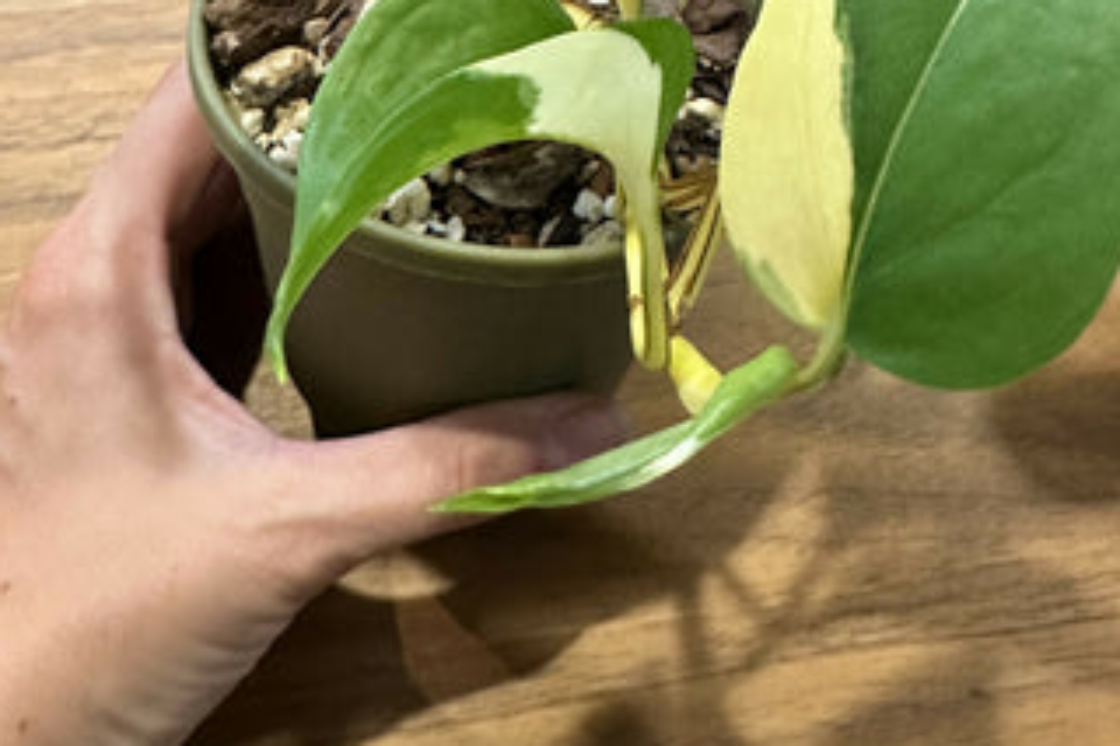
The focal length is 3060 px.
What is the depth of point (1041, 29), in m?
0.408
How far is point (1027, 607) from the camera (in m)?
0.588
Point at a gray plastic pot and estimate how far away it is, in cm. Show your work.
Pixel: (414, 285)
Edge pixels: (190, 12), (533, 390)
Apparent span = sqrt((533 - 190)^2 + (390 - 12)^2) = 510 px
Actual span ≈ 8.7 cm
Depth = focal length * actual span / apparent span = 3060 * 8.7 / 510 = 52.2 cm
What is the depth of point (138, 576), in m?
0.540
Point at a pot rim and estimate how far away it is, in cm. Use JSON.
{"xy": [383, 232], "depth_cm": 49.5}
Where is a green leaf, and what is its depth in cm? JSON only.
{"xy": [967, 68], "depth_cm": 41.5}
